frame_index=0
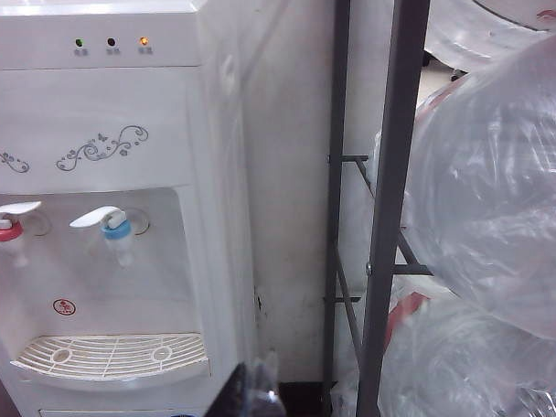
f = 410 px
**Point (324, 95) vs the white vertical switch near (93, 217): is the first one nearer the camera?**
No

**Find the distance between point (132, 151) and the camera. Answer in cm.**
Estimated at 35.9 cm.

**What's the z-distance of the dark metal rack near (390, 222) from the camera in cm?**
That's 34.9 cm.

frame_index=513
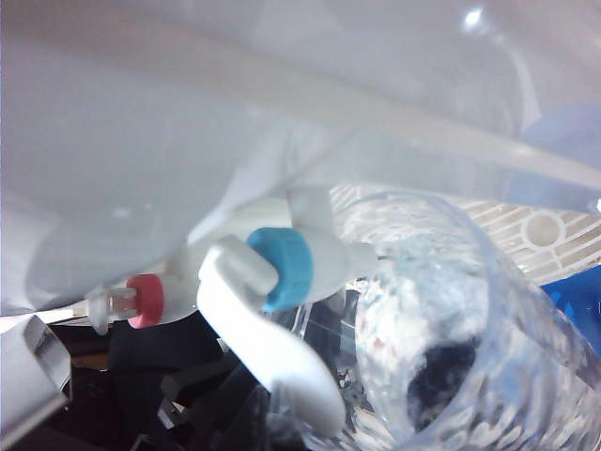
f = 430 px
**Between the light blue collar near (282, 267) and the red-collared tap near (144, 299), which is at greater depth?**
Looks like the red-collared tap.

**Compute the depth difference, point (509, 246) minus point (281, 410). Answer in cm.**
18.5 cm.

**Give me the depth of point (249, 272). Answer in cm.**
Looks like 11.4 cm.

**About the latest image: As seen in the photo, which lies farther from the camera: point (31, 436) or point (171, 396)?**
It would be point (171, 396).

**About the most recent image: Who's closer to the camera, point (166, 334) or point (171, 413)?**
point (171, 413)

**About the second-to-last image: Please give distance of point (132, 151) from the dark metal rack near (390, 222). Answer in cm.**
roughly 22.8 cm

